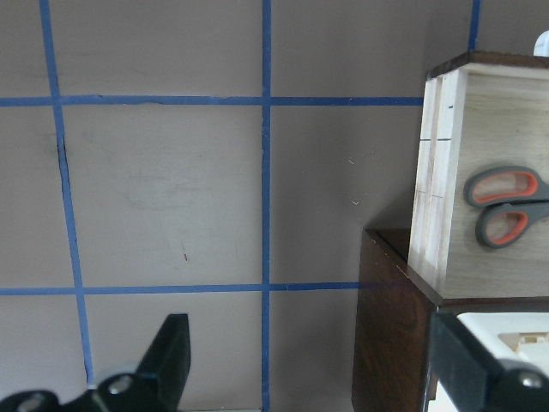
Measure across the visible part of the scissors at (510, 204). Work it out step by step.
Physical size ~ 7.5 cm
Edges: (499, 167), (520, 237)
Apparent size = sqrt((520 - 499)**2 + (237 - 167)**2) = 73 px
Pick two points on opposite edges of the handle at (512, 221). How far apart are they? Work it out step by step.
Physical size ~ 3.8 cm
Edges: (512, 204), (513, 242)
Apparent size = sqrt((513 - 512)**2 + (242 - 204)**2) = 38 px
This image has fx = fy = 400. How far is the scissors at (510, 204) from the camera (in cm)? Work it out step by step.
Depth = focal length * physical size / apparent size = 400 * 7.5 / 73 = 41.1 cm
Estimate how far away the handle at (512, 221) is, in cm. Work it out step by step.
Depth = focal length * physical size / apparent size = 400 * 3.8 / 38 = 40.0 cm
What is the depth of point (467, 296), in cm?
40.9
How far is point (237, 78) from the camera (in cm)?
46.9
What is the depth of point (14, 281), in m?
0.502
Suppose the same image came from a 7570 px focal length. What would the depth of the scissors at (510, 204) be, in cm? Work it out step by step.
Depth = focal length * physical size / apparent size = 7570 * 7.5 / 73 = 777.7 cm
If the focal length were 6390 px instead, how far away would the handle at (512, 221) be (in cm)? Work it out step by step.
Depth = focal length * physical size / apparent size = 6390 * 3.8 / 38 = 639.0 cm
